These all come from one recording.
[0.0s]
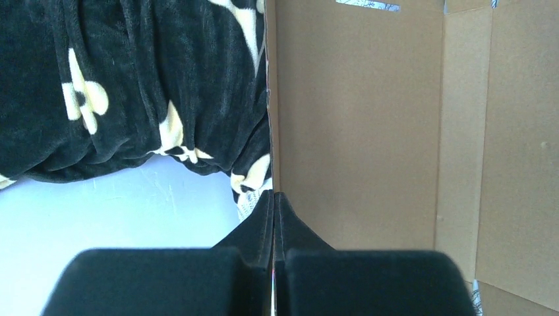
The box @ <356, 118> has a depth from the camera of 18.6 cm.
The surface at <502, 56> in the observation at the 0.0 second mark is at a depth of 17.9 cm.
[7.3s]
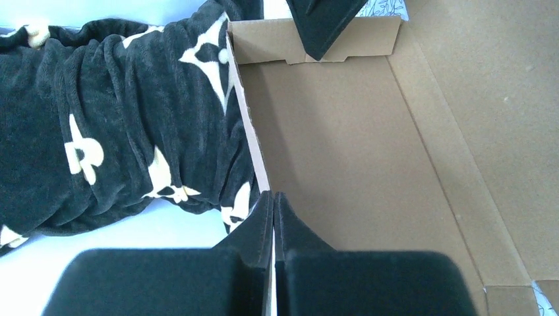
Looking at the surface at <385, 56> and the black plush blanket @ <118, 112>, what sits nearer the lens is the surface at <385, 56>.
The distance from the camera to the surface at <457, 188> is 20.2 cm.
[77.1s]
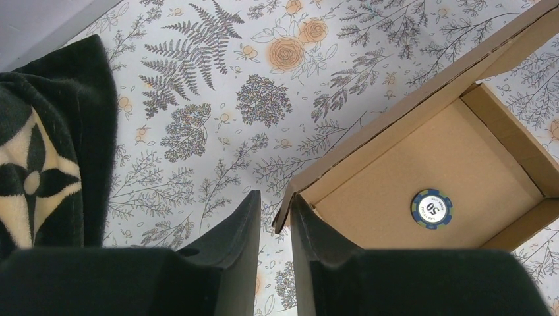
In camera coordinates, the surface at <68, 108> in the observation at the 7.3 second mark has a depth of 41.9 cm.
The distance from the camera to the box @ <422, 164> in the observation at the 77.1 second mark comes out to 28.7 cm.
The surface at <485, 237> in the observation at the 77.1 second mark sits 27.5 cm from the camera.
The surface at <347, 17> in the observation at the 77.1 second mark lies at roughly 31.5 cm from the camera.
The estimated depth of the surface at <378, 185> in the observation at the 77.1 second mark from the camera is 28.7 cm.
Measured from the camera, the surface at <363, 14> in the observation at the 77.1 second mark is 31.4 cm away.
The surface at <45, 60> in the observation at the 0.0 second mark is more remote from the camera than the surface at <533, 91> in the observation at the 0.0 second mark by 18.3 cm.
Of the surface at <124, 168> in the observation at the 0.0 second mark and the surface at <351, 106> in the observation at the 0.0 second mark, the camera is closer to the surface at <351, 106> in the observation at the 0.0 second mark.
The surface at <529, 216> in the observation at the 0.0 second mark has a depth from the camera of 17.5 cm.
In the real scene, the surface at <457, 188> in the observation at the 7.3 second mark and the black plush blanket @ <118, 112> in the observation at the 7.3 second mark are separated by 43.7 cm, point to point.
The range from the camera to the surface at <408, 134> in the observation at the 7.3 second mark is 21.6 cm.
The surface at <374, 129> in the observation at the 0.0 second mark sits 19.1 cm from the camera.
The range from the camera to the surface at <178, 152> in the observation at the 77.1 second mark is 31.2 cm.
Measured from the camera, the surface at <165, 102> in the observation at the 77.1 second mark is 32.0 cm away.
